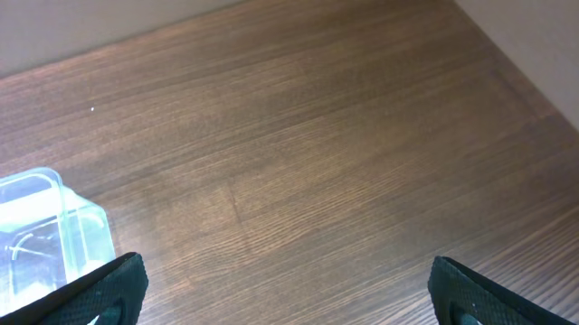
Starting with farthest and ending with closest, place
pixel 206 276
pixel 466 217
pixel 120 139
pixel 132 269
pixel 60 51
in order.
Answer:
pixel 60 51
pixel 120 139
pixel 466 217
pixel 206 276
pixel 132 269

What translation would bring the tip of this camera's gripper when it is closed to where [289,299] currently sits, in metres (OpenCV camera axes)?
(0.003, 0.117, 0.227)

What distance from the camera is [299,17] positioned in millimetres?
482

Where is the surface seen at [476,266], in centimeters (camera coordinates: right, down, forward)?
(22.3, 12.4, 34.2)

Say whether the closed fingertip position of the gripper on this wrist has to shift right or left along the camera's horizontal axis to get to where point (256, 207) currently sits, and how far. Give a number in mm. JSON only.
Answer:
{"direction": "left", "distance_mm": 37}

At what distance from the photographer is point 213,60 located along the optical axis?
0.44 meters

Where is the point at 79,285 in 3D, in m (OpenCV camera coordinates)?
(-0.049, 0.030, 0.069)

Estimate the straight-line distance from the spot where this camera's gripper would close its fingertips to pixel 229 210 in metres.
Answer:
0.27

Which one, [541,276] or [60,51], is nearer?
[541,276]

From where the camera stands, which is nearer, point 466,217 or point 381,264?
point 381,264

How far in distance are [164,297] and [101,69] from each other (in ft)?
1.11

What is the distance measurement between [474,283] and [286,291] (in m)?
0.28

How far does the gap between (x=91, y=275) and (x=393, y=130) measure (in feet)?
1.30

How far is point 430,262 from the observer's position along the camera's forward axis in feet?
1.12

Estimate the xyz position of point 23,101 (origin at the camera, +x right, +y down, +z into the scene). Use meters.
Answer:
(-0.366, -0.084, 0.405)

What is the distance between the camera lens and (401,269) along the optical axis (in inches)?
13.32

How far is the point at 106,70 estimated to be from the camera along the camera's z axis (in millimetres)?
429

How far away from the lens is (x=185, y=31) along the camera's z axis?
1.521 feet

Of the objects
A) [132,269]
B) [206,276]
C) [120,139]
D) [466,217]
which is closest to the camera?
[132,269]

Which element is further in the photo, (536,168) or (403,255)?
(536,168)

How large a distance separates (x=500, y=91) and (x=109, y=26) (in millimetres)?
591

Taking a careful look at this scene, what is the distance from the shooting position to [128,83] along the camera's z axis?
0.42m

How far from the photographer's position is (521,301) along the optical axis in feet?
0.21

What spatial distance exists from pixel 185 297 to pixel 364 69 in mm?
390

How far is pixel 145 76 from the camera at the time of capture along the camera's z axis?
428 millimetres

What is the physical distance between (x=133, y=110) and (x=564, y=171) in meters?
0.59

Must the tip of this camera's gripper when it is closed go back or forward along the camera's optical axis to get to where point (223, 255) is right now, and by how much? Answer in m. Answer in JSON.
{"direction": "forward", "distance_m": 0.242}
